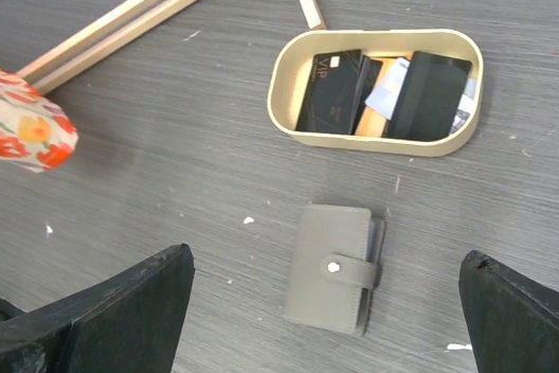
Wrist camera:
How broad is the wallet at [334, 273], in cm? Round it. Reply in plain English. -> The real-world width of the wallet at [334, 273] is close to 7 cm.
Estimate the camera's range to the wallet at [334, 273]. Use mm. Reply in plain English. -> The wallet at [334, 273] is at a depth of 384 mm.
